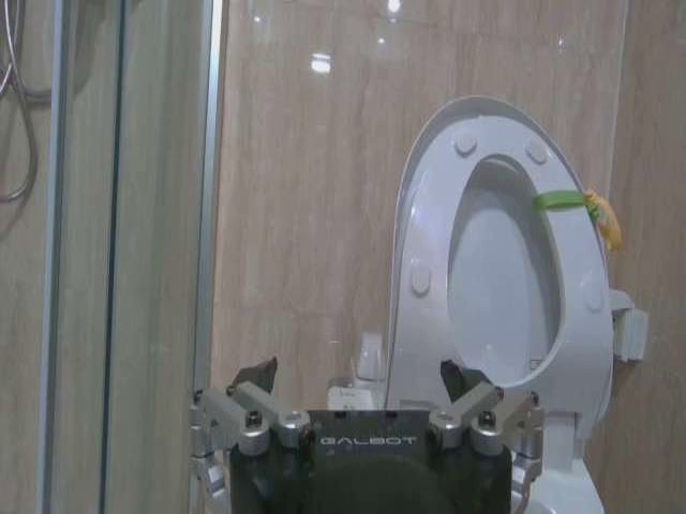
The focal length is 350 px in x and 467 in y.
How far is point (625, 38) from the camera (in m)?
0.93
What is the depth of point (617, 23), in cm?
93.8
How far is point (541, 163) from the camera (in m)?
0.61
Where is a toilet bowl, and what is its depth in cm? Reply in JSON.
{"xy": [501, 293], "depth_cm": 65.2}
